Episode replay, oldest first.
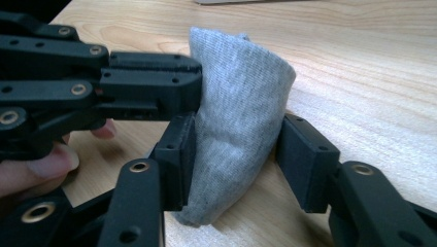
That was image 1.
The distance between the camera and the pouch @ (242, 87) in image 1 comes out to 3.1 inches.
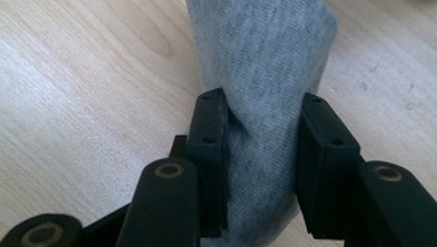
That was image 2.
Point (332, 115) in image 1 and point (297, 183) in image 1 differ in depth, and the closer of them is point (297, 183) in image 1.
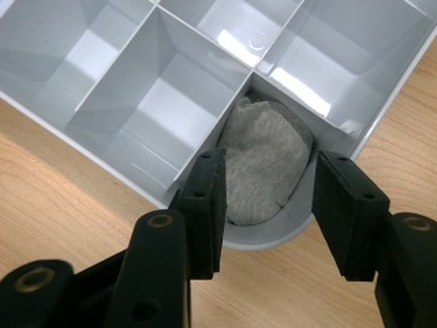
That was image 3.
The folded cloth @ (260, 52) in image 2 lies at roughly 3.3 inches from the camera.
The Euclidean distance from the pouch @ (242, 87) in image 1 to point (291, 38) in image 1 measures 3.3 inches.
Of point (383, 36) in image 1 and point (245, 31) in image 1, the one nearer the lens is point (383, 36) in image 1.
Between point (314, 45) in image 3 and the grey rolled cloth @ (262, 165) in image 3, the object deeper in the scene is point (314, 45) in image 3.
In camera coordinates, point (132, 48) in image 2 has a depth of 5.8 inches.
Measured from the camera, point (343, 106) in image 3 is 7.7 inches away.
